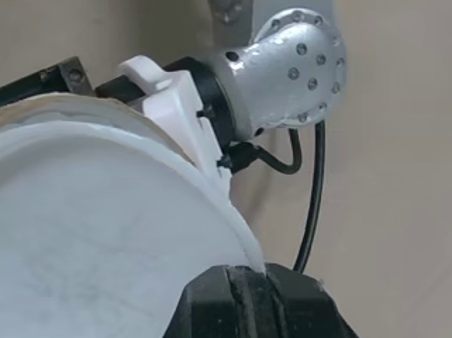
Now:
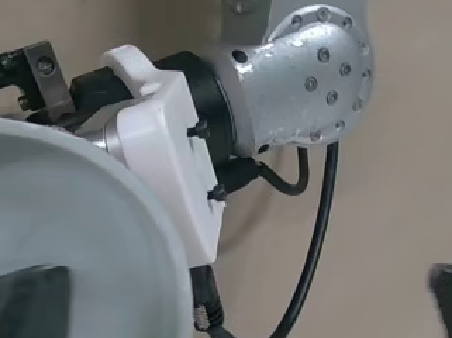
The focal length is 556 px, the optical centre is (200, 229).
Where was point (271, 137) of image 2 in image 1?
[264, 121]
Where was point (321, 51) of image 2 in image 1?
[299, 46]
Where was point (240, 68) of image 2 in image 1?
[233, 66]
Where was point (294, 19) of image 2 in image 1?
[274, 22]
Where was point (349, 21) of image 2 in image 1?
[320, 19]
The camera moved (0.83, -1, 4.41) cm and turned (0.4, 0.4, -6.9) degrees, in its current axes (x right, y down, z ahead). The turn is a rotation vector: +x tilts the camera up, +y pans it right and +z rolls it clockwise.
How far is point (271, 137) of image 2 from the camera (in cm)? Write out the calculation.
Same point in image 1: (264, 121)
Lens distortion: small
Without the rotation = (264, 121) rotated by (-0.4, -0.4, 6.9) degrees = (272, 133)
Parallax in y = 133 - 137 = -4 px, too small to triangulate
Depth by eye ≈ 21.3 cm
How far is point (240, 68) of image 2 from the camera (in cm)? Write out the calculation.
Same point in image 1: (233, 66)
Lens distortion: small
Without the rotation = (233, 66) rotated by (-0.4, -0.4, 6.9) degrees = (248, 75)
Parallax in x = 248 - 240 = 8 px, too small to triangulate
Depth by eye ≈ 20.0 cm
